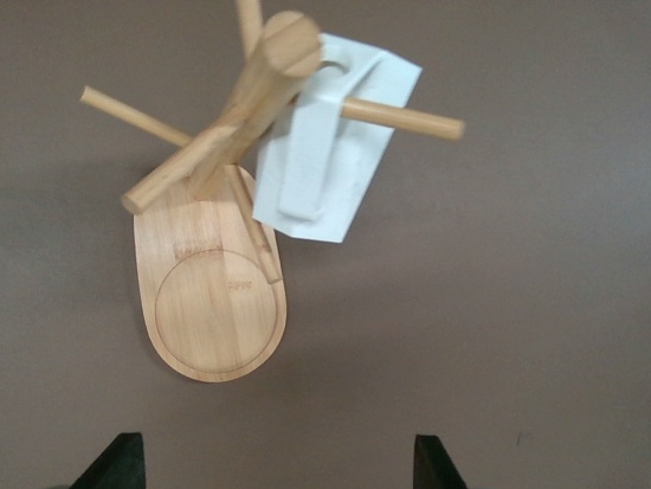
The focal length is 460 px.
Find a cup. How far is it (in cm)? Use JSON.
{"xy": [329, 155], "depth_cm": 22.2}
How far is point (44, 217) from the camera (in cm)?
40.5
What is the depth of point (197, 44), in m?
0.447
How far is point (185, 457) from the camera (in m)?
0.449
